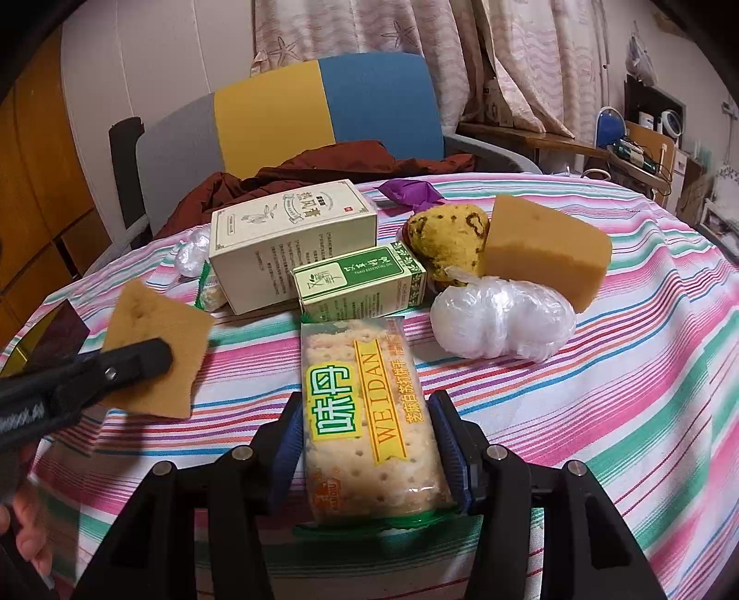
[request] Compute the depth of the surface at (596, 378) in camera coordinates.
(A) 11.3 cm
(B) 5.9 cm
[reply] (A) 11.3 cm
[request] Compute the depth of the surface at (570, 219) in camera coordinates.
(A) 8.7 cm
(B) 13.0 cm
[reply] (B) 13.0 cm
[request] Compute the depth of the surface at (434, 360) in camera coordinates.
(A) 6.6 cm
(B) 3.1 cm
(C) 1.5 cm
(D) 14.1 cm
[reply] (D) 14.1 cm
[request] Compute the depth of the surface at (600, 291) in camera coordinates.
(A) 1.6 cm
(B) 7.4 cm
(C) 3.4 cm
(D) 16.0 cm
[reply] (D) 16.0 cm
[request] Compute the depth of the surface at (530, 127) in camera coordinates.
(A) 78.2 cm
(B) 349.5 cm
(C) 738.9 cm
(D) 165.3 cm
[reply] (A) 78.2 cm
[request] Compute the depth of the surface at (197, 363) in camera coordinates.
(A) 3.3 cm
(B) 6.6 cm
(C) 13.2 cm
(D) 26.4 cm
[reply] (C) 13.2 cm
